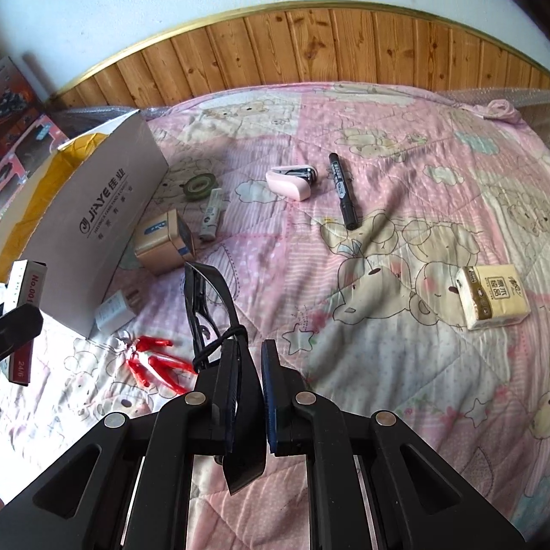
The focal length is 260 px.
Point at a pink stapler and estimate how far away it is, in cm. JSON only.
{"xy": [292, 181], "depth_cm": 27.5}
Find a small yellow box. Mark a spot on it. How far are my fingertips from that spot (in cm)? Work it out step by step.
Where the fingertips would meet: pixel (248, 351), depth ≈ 12.9 cm
Small yellow box: pixel (163, 242), depth ≈ 24.5 cm
Ahead = object depth - fingertip depth = 24.5 - 12.9 = 11.6 cm
Right of the fingertips ≈ -8.2 cm
Down from the fingertips ≈ -7.3 cm
Total distance = √(ahead² + right² + down²) = √(11.6² + (-8.2)² + (-7.3)²) = 16.0 cm
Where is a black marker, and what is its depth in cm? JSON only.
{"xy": [339, 182], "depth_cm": 27.3}
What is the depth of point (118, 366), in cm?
22.9
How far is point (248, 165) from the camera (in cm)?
34.9
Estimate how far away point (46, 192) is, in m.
0.368
